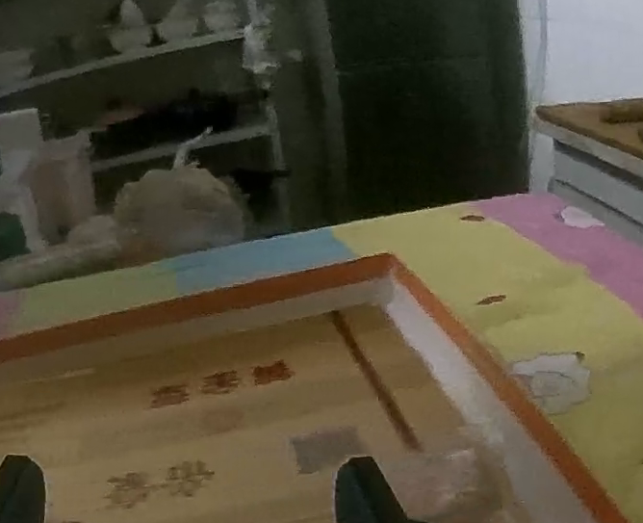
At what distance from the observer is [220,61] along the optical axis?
2.035 meters

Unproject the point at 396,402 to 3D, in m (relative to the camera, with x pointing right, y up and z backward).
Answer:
(0.037, -0.065, -0.275)

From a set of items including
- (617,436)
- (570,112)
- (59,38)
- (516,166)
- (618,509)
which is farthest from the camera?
(516,166)

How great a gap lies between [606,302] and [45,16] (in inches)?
82.03

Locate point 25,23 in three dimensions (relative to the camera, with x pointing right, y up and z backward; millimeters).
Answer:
(-1013, 885, -1821)

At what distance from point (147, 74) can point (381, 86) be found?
0.824m

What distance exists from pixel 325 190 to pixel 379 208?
0.254 m

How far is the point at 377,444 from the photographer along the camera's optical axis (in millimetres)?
249

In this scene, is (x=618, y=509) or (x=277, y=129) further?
(x=277, y=129)

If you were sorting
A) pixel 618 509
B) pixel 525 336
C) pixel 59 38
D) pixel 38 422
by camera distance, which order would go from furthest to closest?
1. pixel 59 38
2. pixel 525 336
3. pixel 38 422
4. pixel 618 509

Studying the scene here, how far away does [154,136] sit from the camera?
190.0 cm

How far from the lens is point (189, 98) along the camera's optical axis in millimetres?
1994

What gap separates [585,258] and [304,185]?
72.74 inches

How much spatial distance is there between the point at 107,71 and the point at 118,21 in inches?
9.09

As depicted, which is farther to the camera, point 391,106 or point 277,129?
point 277,129

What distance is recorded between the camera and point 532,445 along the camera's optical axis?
21.4 centimetres

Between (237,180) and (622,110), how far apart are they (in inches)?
53.51

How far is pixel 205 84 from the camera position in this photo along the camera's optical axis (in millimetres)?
2057

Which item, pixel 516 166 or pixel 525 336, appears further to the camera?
pixel 516 166

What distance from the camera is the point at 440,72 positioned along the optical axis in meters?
1.876

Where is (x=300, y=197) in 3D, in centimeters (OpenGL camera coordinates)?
(-7.4, 23.4, -219.7)

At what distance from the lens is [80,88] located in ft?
6.301

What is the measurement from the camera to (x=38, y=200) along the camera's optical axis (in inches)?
52.22
